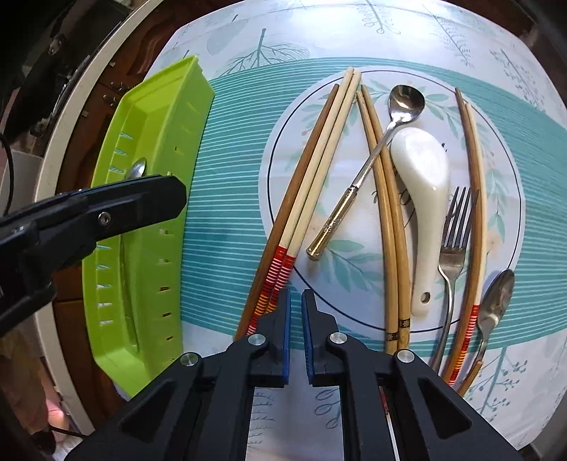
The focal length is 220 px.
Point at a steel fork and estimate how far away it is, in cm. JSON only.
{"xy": [453, 245], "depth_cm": 10.9}
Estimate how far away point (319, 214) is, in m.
0.13
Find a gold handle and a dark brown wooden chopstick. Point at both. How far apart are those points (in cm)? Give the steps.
Gold handle: at (318, 245), depth ~ 12.7 cm
Dark brown wooden chopstick: at (296, 179), depth ~ 13.5 cm
Offset across the image ~ 4.4 cm
Depth offset = 13.5 - 12.7 = 0.8 cm
Distance = sqrt(offset across the image**2 + depth offset**2) = sqrt(4.4**2 + 0.8**2) = 4.5 cm
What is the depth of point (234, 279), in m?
0.15
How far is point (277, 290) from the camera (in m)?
0.13
